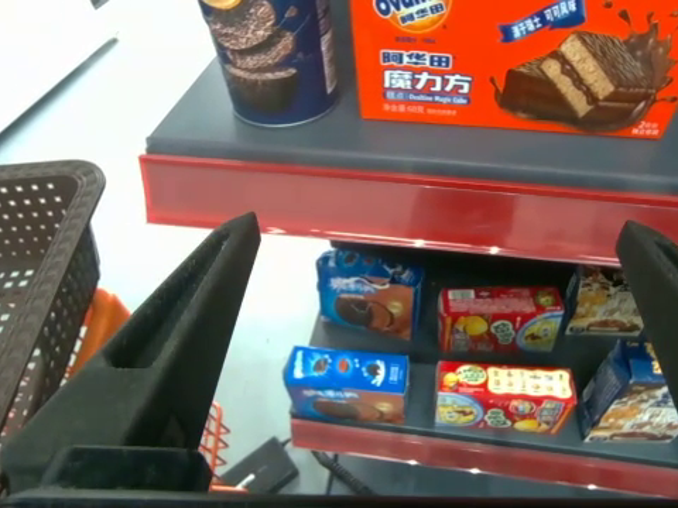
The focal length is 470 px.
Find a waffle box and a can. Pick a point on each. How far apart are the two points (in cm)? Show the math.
Waffle box: pixel (562, 65), depth ≈ 22.9 cm
Can: pixel (270, 34), depth ≈ 22.9 cm
Gap across the image ≈ 14.6 cm
Depth gap = 22.9 - 22.9 = 0.0 cm
Distance = sqrt(gap across the image^2 + depth gap^2) = sqrt(14.6^2 + 0.0^2) = 14.6 cm
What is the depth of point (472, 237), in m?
0.252
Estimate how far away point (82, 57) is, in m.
2.242
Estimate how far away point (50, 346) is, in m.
0.287
